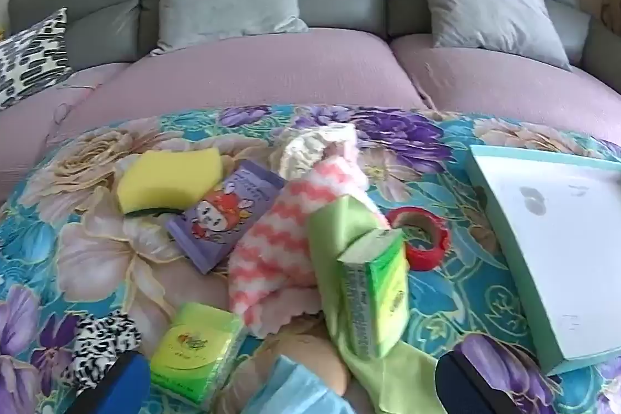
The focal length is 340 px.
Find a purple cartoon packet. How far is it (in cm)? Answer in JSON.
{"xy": [210, 227], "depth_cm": 26.3}
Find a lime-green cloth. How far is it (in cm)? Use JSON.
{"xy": [400, 381], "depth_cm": 18.4}
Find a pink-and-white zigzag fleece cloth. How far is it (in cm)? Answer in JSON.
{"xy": [271, 279], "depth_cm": 22.1}
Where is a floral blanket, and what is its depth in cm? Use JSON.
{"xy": [60, 254], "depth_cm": 28.2}
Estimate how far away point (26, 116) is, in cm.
64.9
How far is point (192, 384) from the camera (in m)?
0.181
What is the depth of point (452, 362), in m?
0.096
